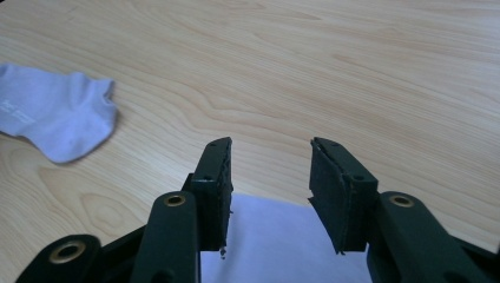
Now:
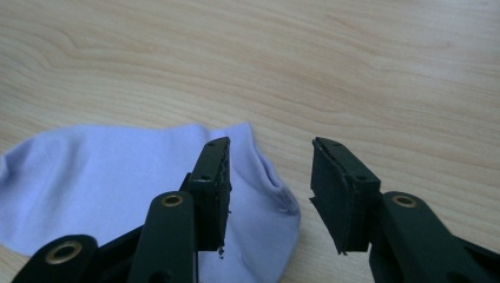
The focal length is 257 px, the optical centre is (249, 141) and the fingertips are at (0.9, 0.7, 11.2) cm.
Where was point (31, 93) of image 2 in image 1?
[178, 153]
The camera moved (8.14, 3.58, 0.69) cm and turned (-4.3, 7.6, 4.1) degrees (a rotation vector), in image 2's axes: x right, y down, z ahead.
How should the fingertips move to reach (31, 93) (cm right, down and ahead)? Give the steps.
Match in image 1: (178, 153)
Lens distortion: small
With the camera's turn undone = (178, 153) rotated by (4.3, -7.6, -4.1) degrees = (140, 140)
Disparity in x = 140 - 31 = 109 px
Pixels from centre = 140 - 249 = -109 px
Depth = (focal length * move right - pixels from centre * move ahead) / disparity = (257 * 8.14 - (-109) * 0.69) / 109 = (2091.98 - (-75.21)) / 109 = 2167.19 / 109 = 19.9 cm
Right of the camera ≈ -17.1 cm
Down from the camera ≈ -3.7 cm
Offset = (right, down, depth) - fingertips = (-17.1, -3.7, 19.9) - (0.9, 0.7, 11.2) = (-18.0, -4.4, 8.7) cm
Would the fingertips close on that exact spot? no
